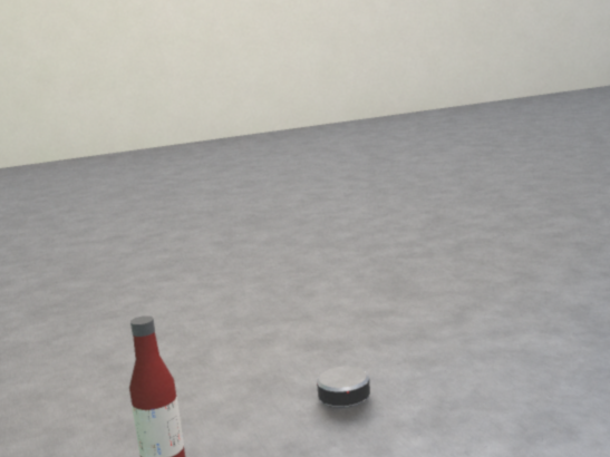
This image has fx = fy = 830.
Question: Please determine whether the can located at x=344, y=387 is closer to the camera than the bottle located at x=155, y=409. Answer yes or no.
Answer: No.

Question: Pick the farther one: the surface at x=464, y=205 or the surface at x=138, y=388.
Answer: The surface at x=464, y=205.

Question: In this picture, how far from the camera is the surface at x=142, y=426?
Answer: 3.7 feet.

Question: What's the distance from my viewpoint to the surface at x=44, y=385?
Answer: 4.9 feet.

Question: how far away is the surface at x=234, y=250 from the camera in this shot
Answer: 7.2 feet.

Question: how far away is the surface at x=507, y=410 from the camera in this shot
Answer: 4.1 feet.

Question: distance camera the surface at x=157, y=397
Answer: 3.6 feet.

